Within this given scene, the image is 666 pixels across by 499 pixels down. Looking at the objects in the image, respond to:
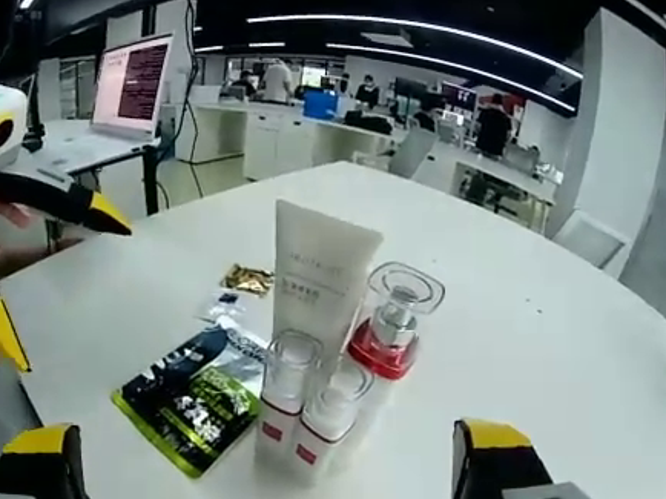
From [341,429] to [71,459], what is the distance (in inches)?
5.49

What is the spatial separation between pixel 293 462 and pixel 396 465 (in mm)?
96

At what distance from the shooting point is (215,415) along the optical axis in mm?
233

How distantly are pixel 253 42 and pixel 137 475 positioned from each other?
5.894m

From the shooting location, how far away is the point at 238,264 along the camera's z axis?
0.452 m

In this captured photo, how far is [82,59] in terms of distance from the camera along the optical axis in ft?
10.950

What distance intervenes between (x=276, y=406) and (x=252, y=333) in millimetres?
171

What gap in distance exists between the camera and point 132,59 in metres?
0.545

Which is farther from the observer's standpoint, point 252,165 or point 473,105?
point 473,105

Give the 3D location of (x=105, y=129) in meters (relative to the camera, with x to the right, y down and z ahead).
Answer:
(-0.544, -0.323, 0.625)

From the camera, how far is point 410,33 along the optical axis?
4.270 meters

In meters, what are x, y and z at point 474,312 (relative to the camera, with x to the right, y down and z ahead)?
(0.222, 0.089, 0.461)

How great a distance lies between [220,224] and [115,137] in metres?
0.357

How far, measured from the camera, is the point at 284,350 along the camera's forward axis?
16.9 cm

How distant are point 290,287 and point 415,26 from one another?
5.454 metres

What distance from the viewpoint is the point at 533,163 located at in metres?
3.246

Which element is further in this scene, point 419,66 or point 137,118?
point 419,66

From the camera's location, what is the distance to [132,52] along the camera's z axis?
54.3 cm

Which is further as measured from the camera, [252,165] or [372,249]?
[252,165]

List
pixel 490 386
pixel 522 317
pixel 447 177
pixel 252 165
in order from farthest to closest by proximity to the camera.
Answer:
pixel 252 165 > pixel 447 177 > pixel 522 317 > pixel 490 386

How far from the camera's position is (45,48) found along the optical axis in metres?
2.825

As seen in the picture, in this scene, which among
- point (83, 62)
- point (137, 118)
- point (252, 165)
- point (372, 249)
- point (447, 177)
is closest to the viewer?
point (372, 249)

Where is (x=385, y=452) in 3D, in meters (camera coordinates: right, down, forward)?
(0.053, 0.169, 0.237)
